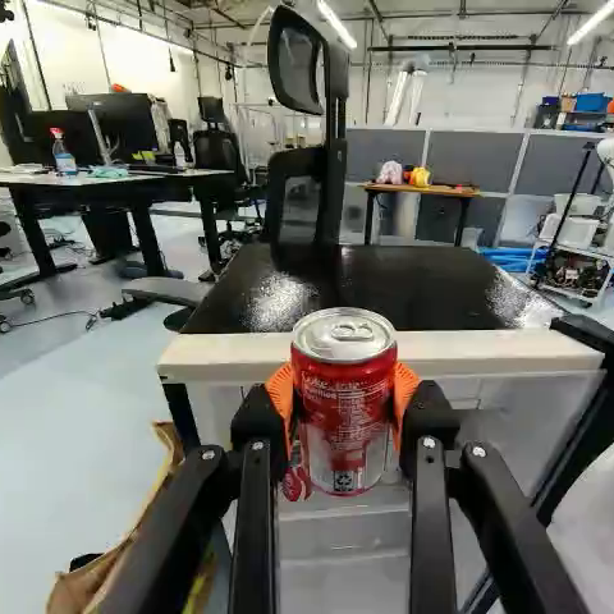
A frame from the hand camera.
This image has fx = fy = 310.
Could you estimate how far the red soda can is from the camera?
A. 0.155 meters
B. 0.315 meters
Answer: A. 0.155 meters
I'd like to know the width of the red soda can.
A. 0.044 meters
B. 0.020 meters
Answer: A. 0.044 meters
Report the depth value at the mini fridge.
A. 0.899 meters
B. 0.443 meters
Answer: B. 0.443 meters
